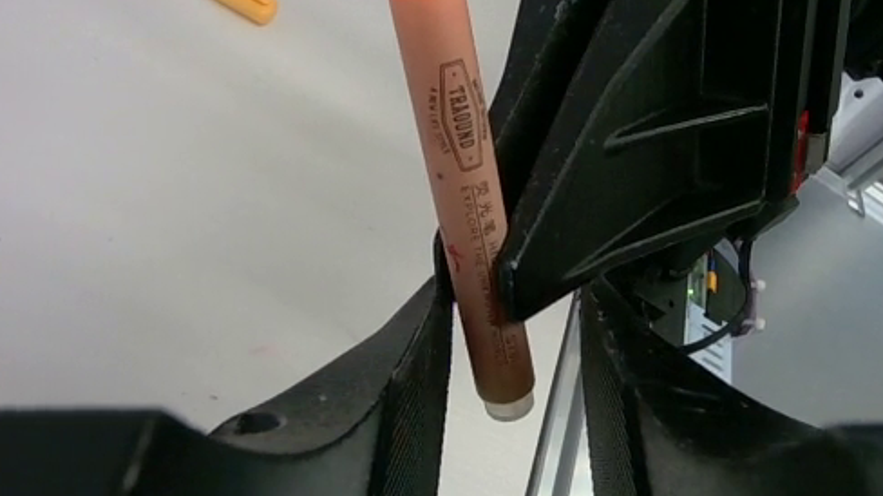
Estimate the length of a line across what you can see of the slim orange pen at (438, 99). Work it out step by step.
Actual span ≈ 1.1 cm
Edges: (413, 105), (482, 89)
Apparent span = √((482 − 413)² + (105 − 89)²) = 71 px
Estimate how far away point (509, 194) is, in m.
0.13
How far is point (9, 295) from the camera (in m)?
0.30
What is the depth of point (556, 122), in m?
0.13
